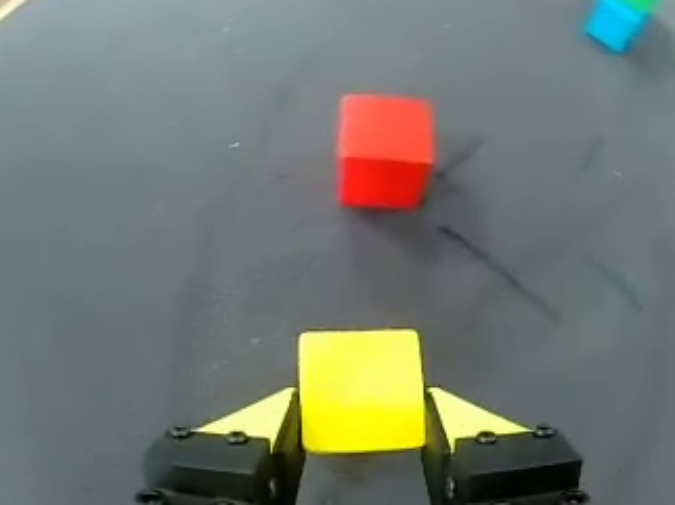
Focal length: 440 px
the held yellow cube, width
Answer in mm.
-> 30 millimeters.
